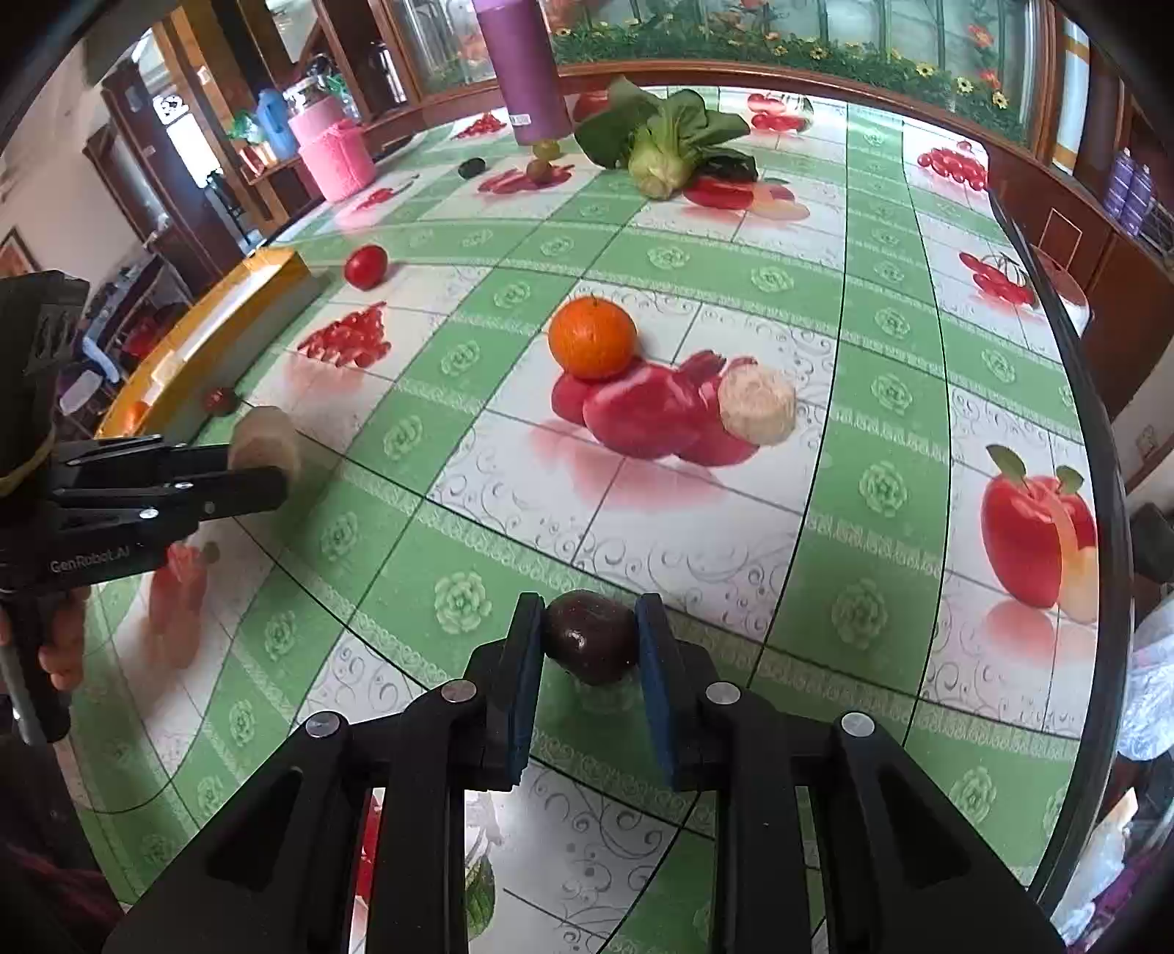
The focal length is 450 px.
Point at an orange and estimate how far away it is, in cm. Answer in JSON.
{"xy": [593, 332], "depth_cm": 16.3}
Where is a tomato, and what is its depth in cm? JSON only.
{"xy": [365, 269], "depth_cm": 25.3}
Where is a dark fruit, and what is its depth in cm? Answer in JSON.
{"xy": [588, 630], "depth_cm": 10.3}
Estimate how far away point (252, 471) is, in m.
0.147
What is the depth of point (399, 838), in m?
0.041
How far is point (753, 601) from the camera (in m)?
0.130
